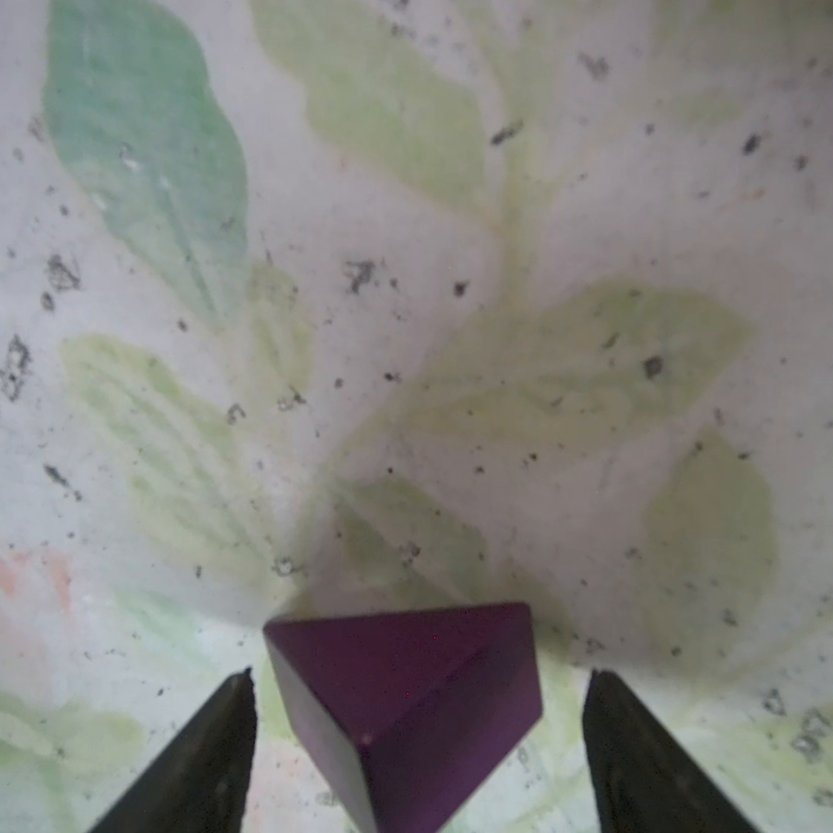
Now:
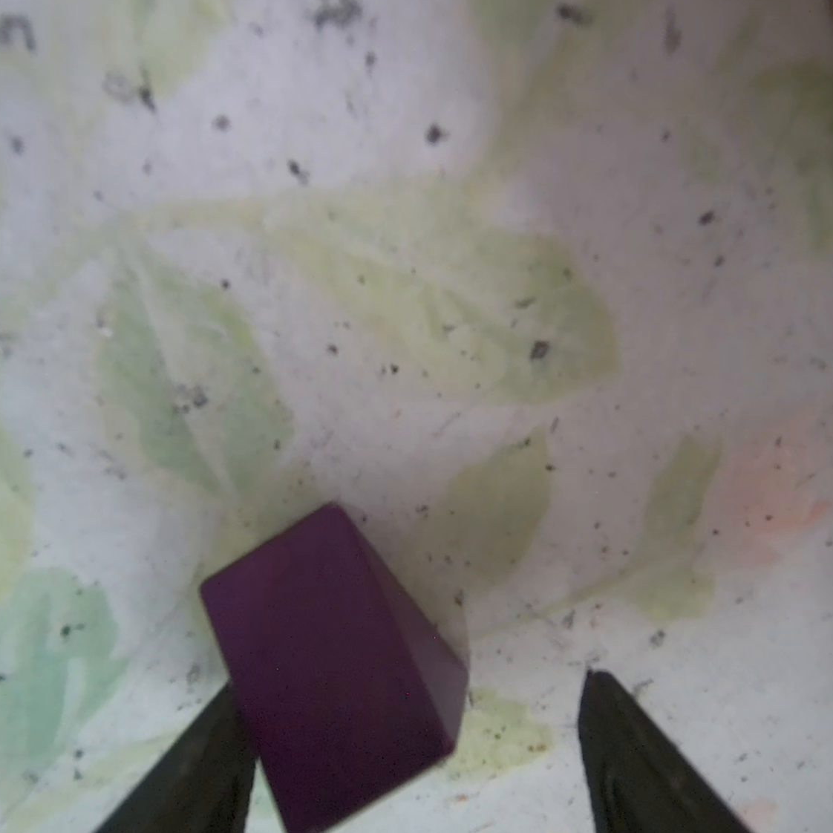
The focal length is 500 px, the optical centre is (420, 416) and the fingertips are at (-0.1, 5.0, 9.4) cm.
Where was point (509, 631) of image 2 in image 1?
[819, 633]
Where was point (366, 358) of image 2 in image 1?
[507, 461]
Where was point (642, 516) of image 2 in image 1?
out of view
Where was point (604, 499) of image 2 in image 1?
out of view
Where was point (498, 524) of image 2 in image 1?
[723, 532]
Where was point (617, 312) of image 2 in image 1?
[712, 286]
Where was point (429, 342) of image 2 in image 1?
[548, 421]
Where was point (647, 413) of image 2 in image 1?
[829, 345]
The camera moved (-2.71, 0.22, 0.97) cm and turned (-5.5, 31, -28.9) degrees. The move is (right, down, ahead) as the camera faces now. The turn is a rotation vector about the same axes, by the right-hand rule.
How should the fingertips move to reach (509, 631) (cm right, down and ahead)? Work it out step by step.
Match in image 1: (819, 633)
Lens distortion: small
Corrected for the turn = (819, 633) rotated by (5.5, -31, 28.9) degrees = (384, 620)
Parallax in x = 384 − 509 = -125 px
Pixels from centre = 384 − 420 = -36 px
Depth = (focal length × move right − pixels from centre × move ahead) / parallax = (500 × (-2.71) − (-36) × 0.97) / (-125) = (-1355 − (-34.92)) / (-125) = -1320.08 / (-125) = 10.6 cm
Right of the camera ≈ 1.9 cm
Down from the camera ≈ 4.2 cm
Offset = (right, down, depth) − fingertips = (1.9, 4.2, 10.6) − (-0.1, 5.0, 9.4) = (2.0, -0.8, 1.2) cm
Would closing now pinch that exact spot? maybe
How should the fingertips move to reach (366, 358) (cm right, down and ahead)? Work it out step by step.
Match in image 1: (507, 461)
Lens distortion: small
Corrected for the turn = (507, 461) rotated by (5.5, -31, 28.9) degrees = (216, 382)
Parallax in x = 216 − 366 = -150 px
Pixels from centre = 216 − 420 = -204 px
Depth = (focal length × move right − pixels from centre × move ahead) / parallax = (500 × (-2.71) − (-204) × 0.97) / (-150) = (-1355 − (-197.88)) / (-150) = -1157.12 / (-150) = 7.7 cm
Right of the camera = (x − centre x) × depth / focal length = (366 − 420) × 7.7 / 500 = -0.8 cm
Down from the camera = (y − centre y) × depth / focal length = (358 − 416) × 7.7 / 500 = -0.9 cm
Offset = (right, down, depth) − fingertips = (-0.8, -0.9, 7.7) − (-0.1, 5.0, 9.4) = (-0.7, -5.9, -1.7) cm
Would closing now pinch that exact spot? no
